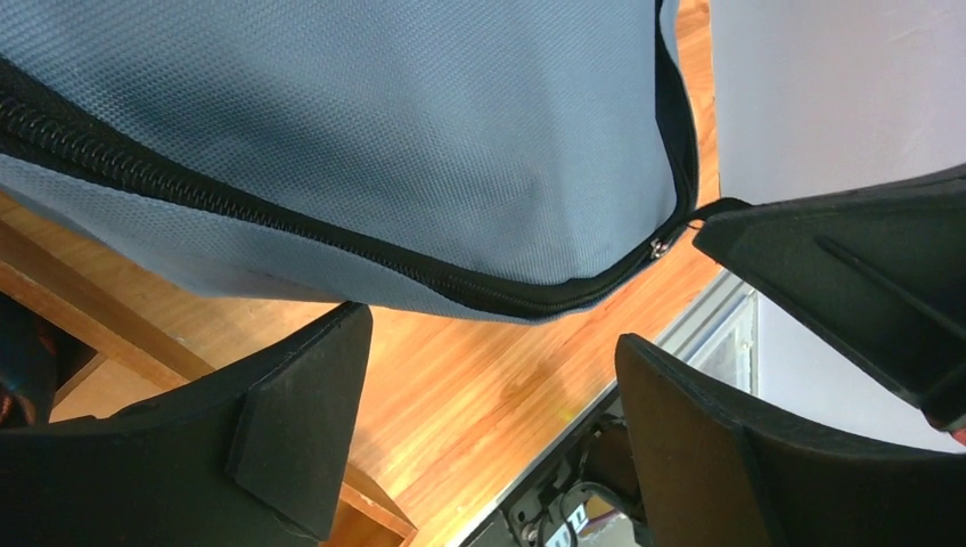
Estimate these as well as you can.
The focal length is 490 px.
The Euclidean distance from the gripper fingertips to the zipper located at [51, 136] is 11 centimetres.
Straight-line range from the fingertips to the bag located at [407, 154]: 6 centimetres.
